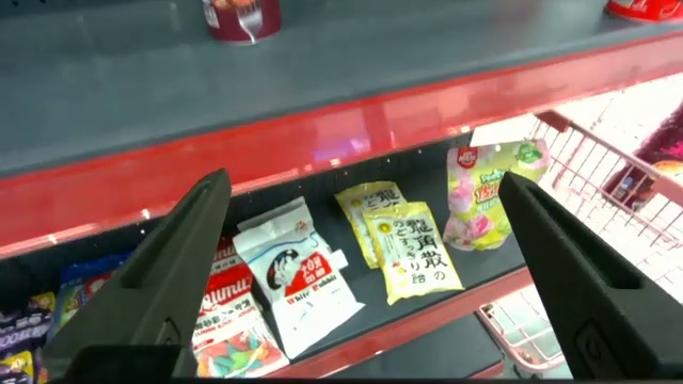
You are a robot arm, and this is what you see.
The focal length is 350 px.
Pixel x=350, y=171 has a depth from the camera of 711 millimeters.
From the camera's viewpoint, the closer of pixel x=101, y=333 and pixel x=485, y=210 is pixel x=101, y=333.
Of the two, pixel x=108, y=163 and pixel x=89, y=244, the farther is pixel x=89, y=244.
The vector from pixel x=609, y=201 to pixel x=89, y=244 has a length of 862 millimeters.
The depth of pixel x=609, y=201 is 573 millimeters.
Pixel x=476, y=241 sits 625 millimeters from the camera.
